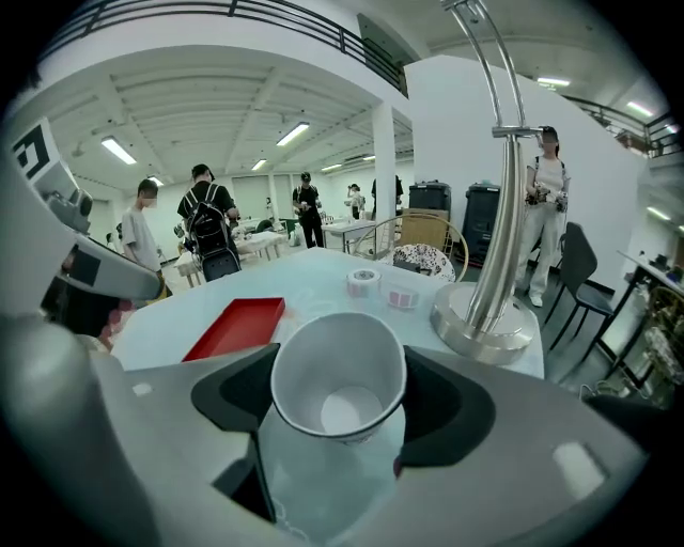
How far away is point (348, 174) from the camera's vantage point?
5530 mm

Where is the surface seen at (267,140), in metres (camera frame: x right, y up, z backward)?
(-1.769, 3.162, -3.151)

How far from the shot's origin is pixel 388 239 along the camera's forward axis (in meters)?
2.397

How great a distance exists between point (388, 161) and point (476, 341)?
8.442 ft

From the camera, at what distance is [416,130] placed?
2.172 metres

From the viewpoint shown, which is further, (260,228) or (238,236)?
(260,228)

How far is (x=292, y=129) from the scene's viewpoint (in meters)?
2.388

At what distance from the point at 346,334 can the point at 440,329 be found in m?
0.151

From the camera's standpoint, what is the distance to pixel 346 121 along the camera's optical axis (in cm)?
266.9

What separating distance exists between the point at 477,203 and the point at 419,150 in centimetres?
148.3

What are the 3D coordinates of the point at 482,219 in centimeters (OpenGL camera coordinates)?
(172.6, 61.1, -155.3)

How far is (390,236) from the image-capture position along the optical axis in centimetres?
241.0

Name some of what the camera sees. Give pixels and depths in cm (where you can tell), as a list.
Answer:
- cup (337, 387)
- empty tray (234, 327): 22.0 cm

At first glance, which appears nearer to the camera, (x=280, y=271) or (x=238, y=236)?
(x=280, y=271)

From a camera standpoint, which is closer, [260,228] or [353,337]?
[353,337]

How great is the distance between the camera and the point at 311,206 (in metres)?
2.743

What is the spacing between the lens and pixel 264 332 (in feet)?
0.683

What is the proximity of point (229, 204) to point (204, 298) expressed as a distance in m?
1.309
